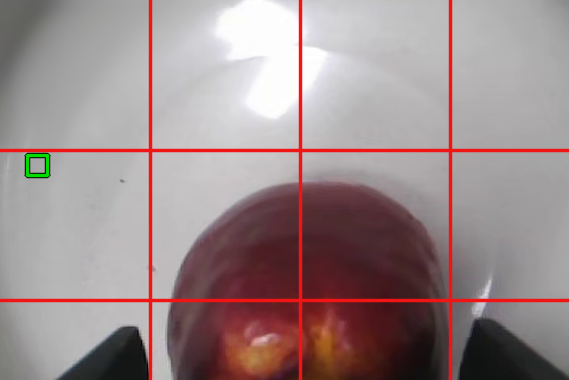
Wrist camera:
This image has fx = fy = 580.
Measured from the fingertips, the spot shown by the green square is 10.7 centimetres away.
